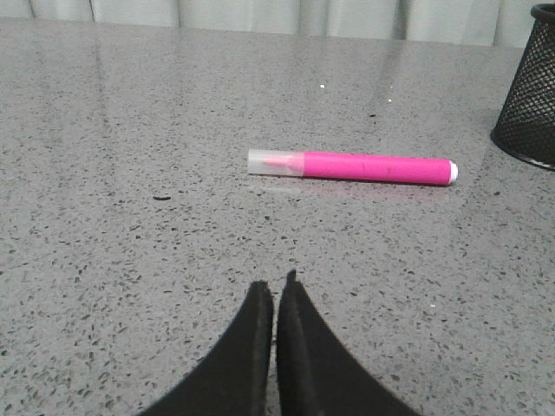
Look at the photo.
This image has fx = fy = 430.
I need the length of the pen seen at (351, 165). (in centimetres) Round it. Digits only.
13
Determine the distance from the bin seen at (528, 95) to the pen seen at (351, 165). (in centimetres) Round it. Digits only.
14
